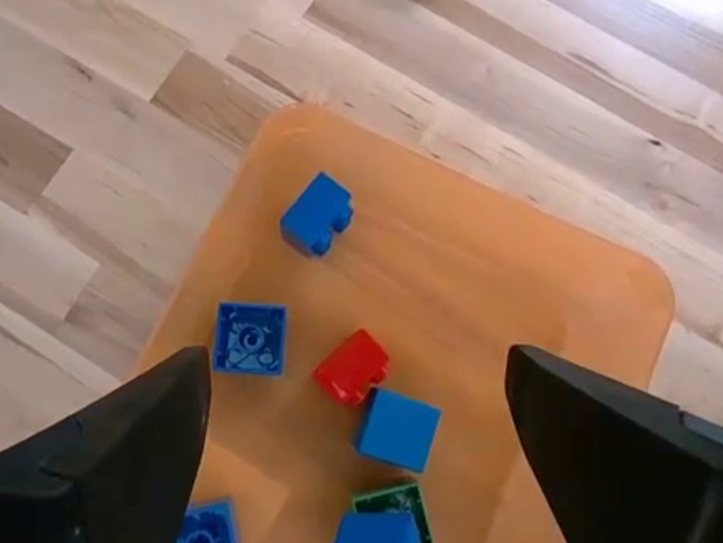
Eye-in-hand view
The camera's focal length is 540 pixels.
Of pixel (x=70, y=279) and pixel (x=574, y=181), the shallower in depth is pixel (x=70, y=279).
Along the camera's viewing axis, the orange tray at (x=569, y=291) is 29.8 cm out.
Taking pixel (x=536, y=376) as the reference, pixel (x=161, y=346) is farther away by 17.1 cm.
Checking pixel (x=126, y=479) against pixel (x=514, y=140), the farther from the camera turns out to be pixel (x=514, y=140).
Pixel (x=92, y=58) sits 29.2 cm from the camera.
